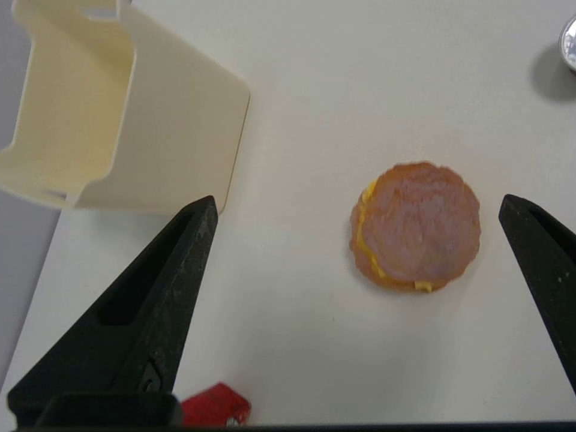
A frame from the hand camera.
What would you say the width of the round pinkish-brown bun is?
0.072 metres.
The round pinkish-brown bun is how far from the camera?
0.198 metres.
